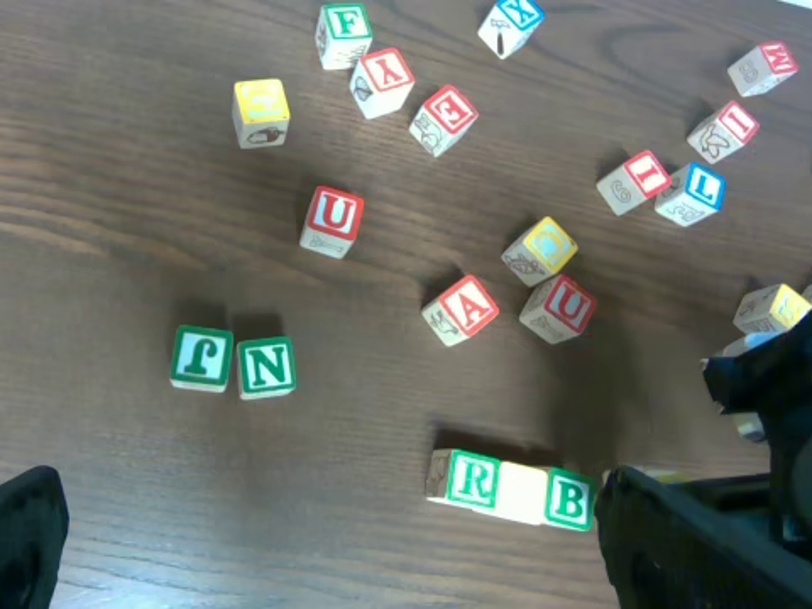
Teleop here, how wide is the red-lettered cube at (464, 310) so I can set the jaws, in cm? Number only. 3.8
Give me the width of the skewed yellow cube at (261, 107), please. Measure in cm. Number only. 3.4
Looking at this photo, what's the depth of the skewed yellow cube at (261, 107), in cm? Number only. 34.1
